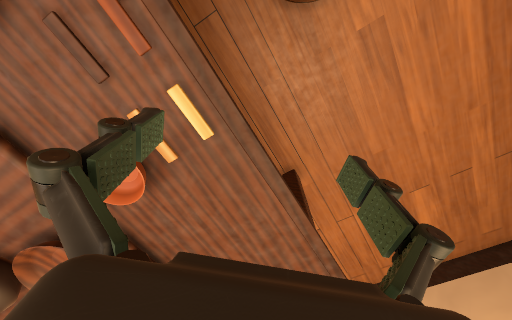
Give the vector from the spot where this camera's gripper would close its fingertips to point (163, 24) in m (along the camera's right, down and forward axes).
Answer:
(-0.172, -0.242, 0.247)

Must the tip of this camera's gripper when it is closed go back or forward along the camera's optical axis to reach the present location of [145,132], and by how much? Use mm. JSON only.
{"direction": "back", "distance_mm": 37}

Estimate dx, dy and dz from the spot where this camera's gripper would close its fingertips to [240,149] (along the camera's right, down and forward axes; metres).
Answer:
(-0.038, -0.016, 0.370)

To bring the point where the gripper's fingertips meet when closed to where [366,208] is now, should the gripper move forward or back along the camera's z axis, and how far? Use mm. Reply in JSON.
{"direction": "back", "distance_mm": 30}

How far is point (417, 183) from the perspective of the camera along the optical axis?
148.4cm

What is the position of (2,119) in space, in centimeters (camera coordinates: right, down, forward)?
(-56.7, -9.1, 50.3)

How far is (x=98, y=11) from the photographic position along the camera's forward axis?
407 millimetres

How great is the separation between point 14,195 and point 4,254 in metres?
0.252

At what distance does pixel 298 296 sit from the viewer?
0.145 feet

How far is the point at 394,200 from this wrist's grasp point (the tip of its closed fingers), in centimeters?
9.4

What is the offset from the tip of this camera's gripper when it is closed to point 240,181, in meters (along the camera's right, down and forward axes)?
(-0.041, 0.065, 0.414)

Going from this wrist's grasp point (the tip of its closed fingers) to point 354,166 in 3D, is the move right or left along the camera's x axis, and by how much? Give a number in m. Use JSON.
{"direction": "right", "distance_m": 0.070}

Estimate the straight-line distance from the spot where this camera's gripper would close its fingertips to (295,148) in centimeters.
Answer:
121.4

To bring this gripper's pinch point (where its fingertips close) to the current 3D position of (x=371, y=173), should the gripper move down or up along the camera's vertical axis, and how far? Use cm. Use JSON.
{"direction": "down", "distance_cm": 1.8}

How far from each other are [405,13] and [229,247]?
126.4 centimetres

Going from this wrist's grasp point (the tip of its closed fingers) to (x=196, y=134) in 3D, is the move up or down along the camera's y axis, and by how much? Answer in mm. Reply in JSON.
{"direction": "up", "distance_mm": 50}

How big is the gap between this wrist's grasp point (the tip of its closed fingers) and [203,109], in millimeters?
358

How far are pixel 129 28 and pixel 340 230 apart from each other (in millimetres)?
1722

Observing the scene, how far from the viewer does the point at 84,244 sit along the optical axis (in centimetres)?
6.6

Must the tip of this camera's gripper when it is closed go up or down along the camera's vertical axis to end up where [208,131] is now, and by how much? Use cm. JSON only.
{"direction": "up", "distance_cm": 5.5}
